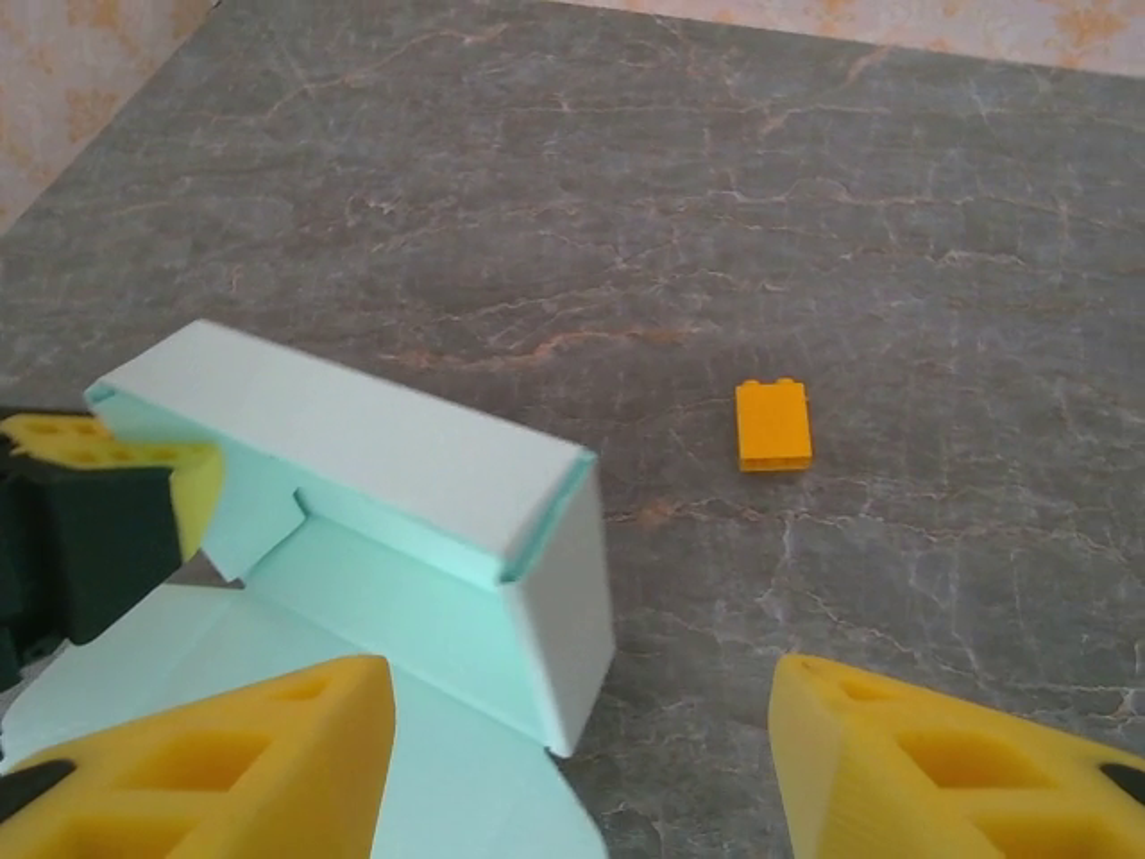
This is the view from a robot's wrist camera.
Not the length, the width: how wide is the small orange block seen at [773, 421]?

0.032 meters

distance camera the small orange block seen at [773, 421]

0.325 meters

